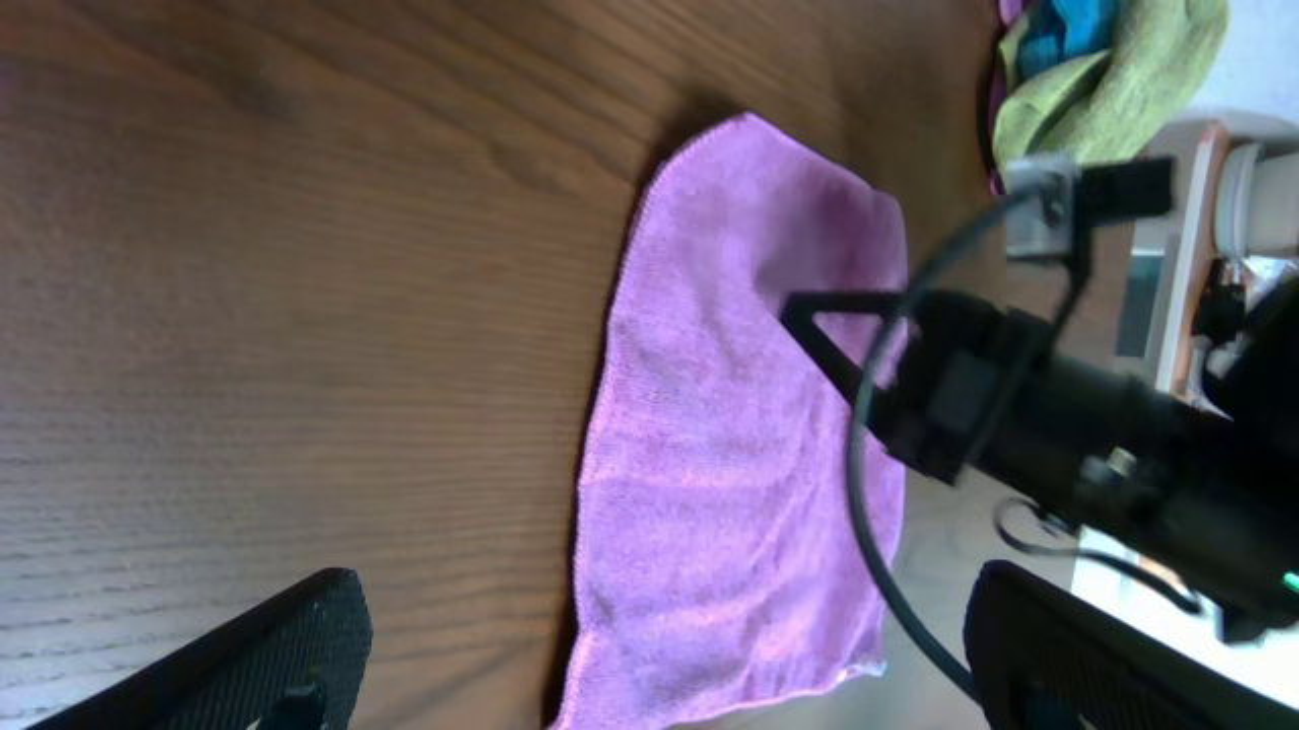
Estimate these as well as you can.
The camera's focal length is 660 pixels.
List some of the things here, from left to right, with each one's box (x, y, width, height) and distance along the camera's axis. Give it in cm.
pink cloth: [554, 116, 353, 614]; 34.6 cm
green cloth: [993, 0, 235, 168]; 42.3 cm

